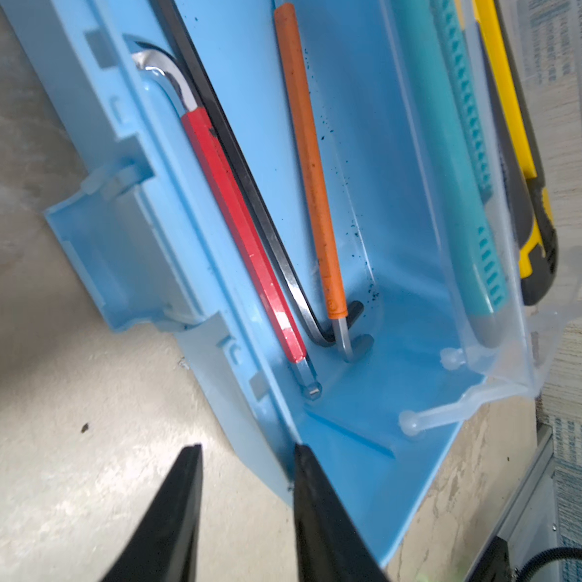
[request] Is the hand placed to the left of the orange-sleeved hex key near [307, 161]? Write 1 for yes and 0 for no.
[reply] 1
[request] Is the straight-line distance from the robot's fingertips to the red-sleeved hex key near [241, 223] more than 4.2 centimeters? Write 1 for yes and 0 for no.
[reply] 1
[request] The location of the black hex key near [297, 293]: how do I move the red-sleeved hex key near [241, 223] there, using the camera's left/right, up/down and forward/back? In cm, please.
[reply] right by 2.9, down by 3.1, forward by 2.2
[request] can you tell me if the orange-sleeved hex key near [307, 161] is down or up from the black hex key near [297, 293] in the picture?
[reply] up
